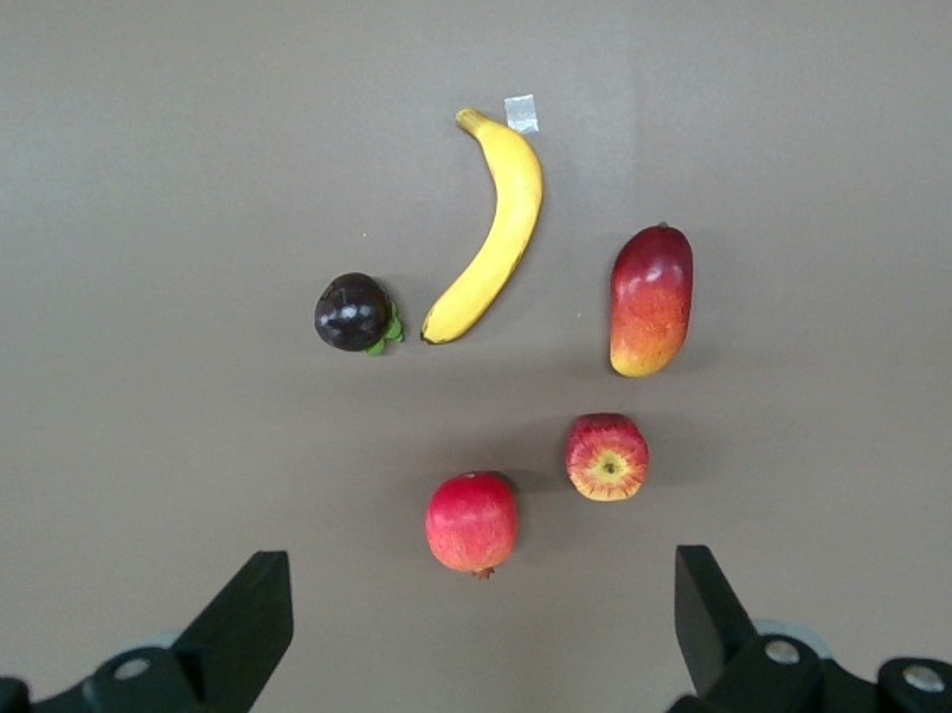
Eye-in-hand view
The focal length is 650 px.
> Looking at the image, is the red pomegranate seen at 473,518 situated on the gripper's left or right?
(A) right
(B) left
(B)
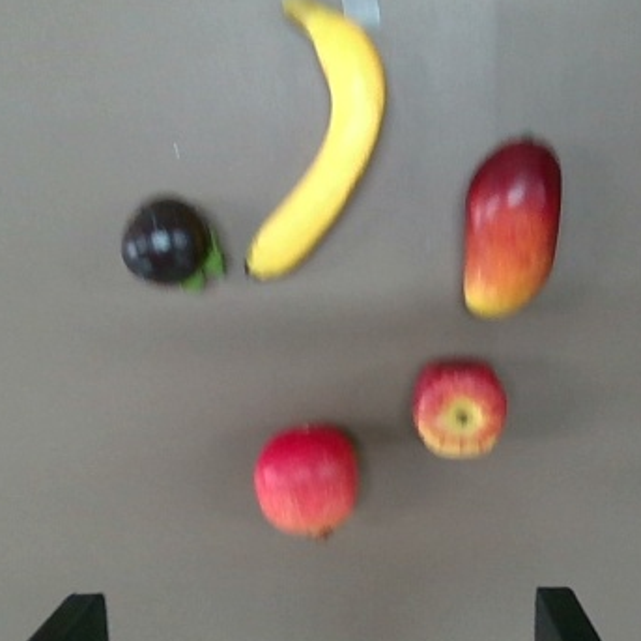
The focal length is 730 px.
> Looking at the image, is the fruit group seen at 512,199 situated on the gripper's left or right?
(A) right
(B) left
(A)
